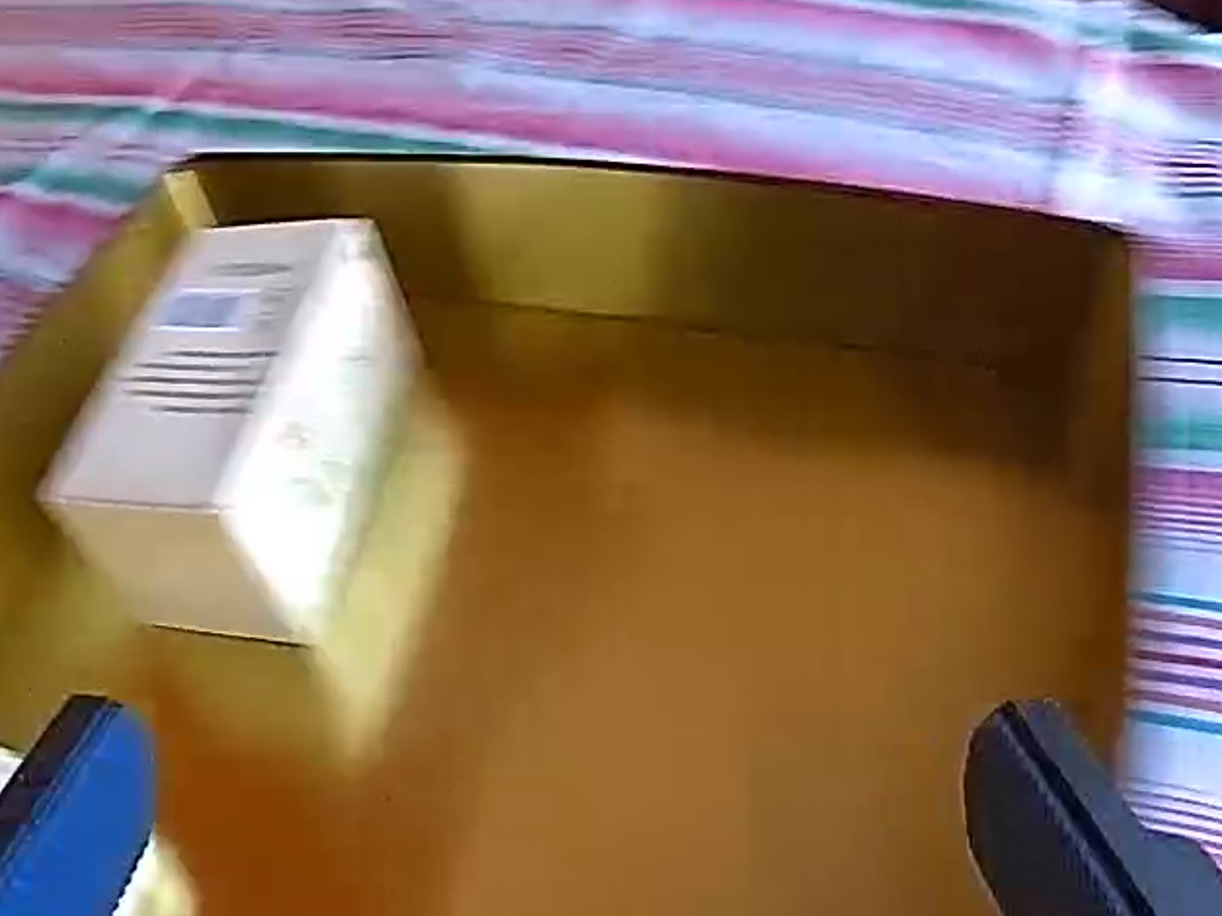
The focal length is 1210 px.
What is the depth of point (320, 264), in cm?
29.2
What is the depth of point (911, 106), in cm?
37.5
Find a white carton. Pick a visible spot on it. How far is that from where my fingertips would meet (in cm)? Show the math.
Where the fingertips would meet: at (565, 713), depth: about 12.9 cm
White carton: at (221, 462), depth: about 25.0 cm
Ahead = object depth - fingertip depth = 25.0 - 12.9 = 12.1 cm
Right of the fingertips: about -7.2 cm
Down from the fingertips: about -1.9 cm
Total distance = sqrt(ahead^2 + right^2 + down^2) = sqrt(12.1^2 + (-7.2)^2 + (-1.9)^2) = 14.2 cm
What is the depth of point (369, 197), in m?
0.33
